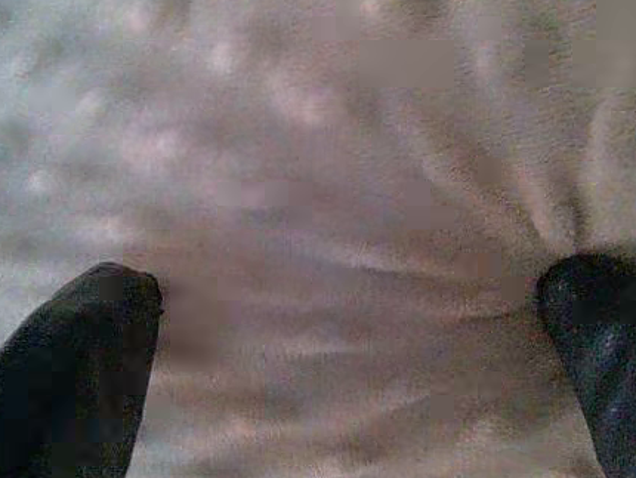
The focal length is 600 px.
Input: What is the distance between the camera and the pillow @ (327, 194) (cm)? Tell me briefly.
Output: Around 9.6 cm.
Input: please estimate depth for the point at (61, 154)
Use cm. Tell me briefly.
Output: Roughly 10.9 cm from the viewpoint.
Input: What's the camera's distance to the point at (240, 255) (cm)? Tell me briefly.
Output: That's 10.0 cm.
Input: What's the depth of the point at (311, 46) in this frame (cm)? Tell me briefly.
Output: That's 9.5 cm.
Input: What is the depth value of the point at (401, 194) (cm)? Tell me briefly.
Output: Around 9.5 cm.
